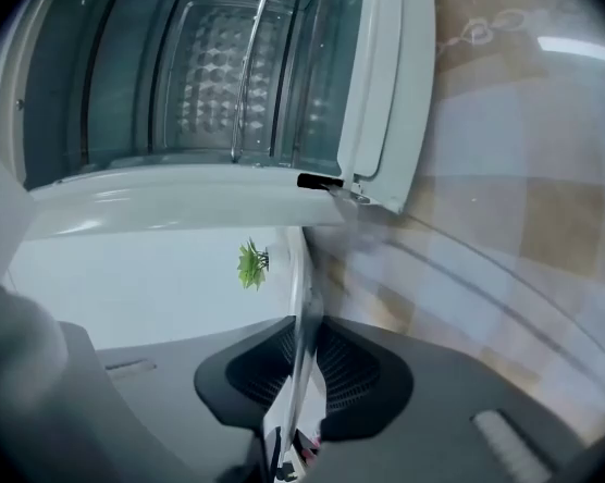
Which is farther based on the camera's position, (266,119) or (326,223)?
(266,119)

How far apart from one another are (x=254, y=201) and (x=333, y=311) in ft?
0.469

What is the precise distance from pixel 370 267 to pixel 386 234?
28 mm

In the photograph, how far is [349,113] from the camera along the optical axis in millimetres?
73

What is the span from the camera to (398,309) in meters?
0.089

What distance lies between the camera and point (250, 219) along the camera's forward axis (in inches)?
3.39

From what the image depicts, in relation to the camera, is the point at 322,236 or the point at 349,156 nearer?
the point at 349,156

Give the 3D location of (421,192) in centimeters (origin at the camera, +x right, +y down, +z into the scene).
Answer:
(6.1, -2.6, 7.1)

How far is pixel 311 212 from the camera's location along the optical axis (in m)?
0.085

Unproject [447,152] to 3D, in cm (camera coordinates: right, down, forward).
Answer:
(6.7, -4.1, 5.4)

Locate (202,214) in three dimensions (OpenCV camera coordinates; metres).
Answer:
(-0.053, -0.014, 0.079)

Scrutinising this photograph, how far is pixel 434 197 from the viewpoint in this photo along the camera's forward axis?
65 mm

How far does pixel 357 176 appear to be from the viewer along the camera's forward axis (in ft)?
0.267

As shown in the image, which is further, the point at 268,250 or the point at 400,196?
the point at 268,250

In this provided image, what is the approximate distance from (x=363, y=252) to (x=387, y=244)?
2.4 cm

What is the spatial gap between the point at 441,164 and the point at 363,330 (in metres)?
0.093

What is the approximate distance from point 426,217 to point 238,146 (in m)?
0.286

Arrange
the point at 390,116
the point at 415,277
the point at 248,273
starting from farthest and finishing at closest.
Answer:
the point at 248,273 > the point at 415,277 > the point at 390,116

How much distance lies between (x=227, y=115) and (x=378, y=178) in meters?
0.280

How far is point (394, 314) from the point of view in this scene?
0.092 metres

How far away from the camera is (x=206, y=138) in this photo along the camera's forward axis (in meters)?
0.227

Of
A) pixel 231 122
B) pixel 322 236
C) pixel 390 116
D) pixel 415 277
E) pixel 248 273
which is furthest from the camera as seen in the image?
pixel 248 273

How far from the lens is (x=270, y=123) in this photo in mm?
238
